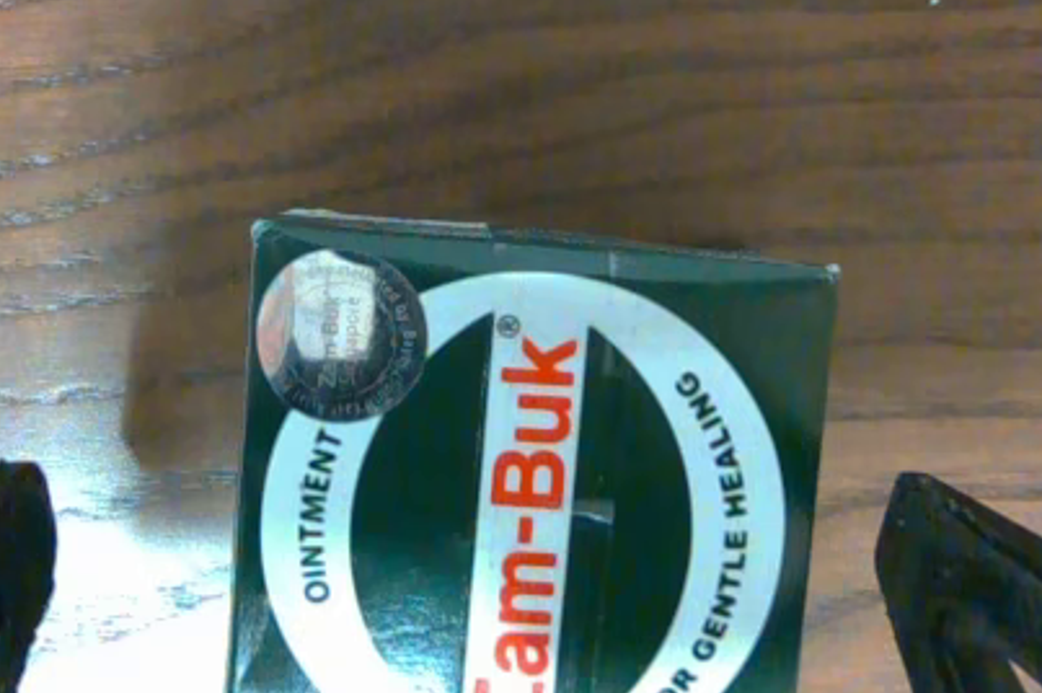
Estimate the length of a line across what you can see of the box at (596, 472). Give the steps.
Real size ≈ 6.1 cm
Edges: (243, 452), (816, 486)
Size in pixels = sqrt((816 - 243)^2 + (486 - 452)^2) = 574 px
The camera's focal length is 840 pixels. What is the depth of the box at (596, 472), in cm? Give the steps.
Depth = focal length * real size / size in pixels = 840 * 6.1 / 574 = 8.9 cm
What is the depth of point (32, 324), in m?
0.110
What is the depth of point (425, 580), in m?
0.088
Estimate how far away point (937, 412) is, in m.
0.116
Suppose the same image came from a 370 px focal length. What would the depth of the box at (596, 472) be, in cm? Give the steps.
Depth = focal length * real size / size in pixels = 370 * 6.1 / 574 = 3.9 cm
